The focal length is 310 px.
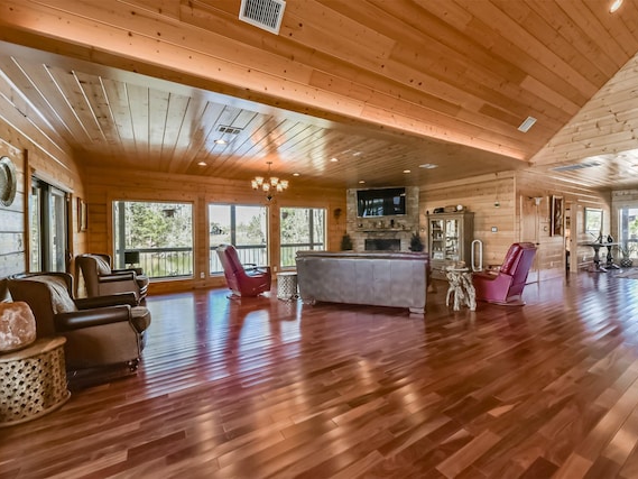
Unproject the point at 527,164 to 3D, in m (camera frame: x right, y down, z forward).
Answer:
(4.24, -1.52, 6.11)

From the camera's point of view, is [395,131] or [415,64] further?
[395,131]

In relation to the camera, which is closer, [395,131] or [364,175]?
[395,131]

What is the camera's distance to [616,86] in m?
4.58

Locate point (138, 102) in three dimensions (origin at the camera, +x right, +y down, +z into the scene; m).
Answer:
(-1.93, -1.47, 3.41)

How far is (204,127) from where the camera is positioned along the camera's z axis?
4.09 m

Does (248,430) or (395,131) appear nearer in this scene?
(248,430)

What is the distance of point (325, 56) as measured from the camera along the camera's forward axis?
9.77 feet

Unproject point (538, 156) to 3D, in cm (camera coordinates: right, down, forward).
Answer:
(442, -166, 603)

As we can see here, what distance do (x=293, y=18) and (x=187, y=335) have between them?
3631 mm

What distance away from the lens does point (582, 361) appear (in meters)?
2.88

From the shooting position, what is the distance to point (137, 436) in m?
2.00

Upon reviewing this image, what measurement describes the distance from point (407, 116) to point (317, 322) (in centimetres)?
306

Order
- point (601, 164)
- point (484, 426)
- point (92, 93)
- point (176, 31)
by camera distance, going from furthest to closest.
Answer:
point (601, 164) > point (92, 93) > point (176, 31) > point (484, 426)

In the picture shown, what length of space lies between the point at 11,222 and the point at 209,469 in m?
2.76

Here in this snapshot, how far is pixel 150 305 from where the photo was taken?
564 cm

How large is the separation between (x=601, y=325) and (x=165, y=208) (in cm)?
828

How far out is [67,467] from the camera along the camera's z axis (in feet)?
5.76

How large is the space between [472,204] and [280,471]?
7.35m

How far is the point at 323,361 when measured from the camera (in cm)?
305

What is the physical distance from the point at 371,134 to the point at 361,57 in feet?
3.60

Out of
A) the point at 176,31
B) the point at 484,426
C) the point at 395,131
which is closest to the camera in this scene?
the point at 484,426

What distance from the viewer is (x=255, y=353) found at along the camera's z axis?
130 inches
